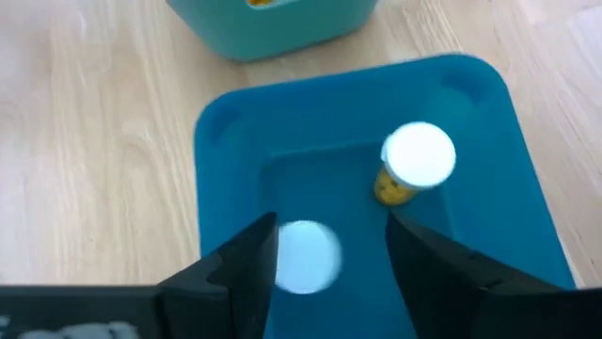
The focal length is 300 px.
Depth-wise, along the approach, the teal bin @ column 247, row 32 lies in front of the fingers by 9.1cm.
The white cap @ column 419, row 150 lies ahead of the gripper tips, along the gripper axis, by 1.7cm.
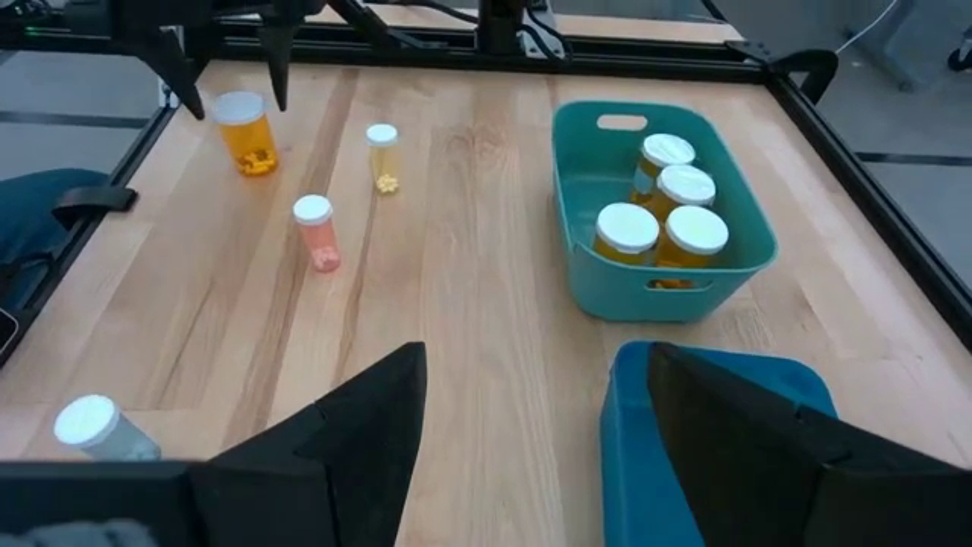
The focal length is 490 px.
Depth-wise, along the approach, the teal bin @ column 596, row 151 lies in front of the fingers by 39.7cm.
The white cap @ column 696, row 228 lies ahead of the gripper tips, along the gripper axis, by 25.6cm.
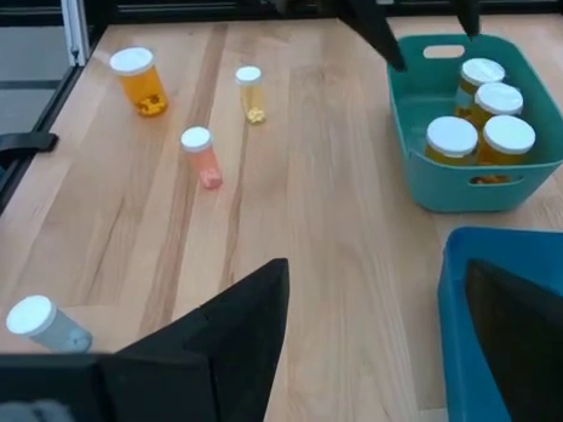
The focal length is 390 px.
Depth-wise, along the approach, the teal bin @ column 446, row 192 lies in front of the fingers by 23.2cm.
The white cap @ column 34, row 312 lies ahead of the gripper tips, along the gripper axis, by 11.6cm.
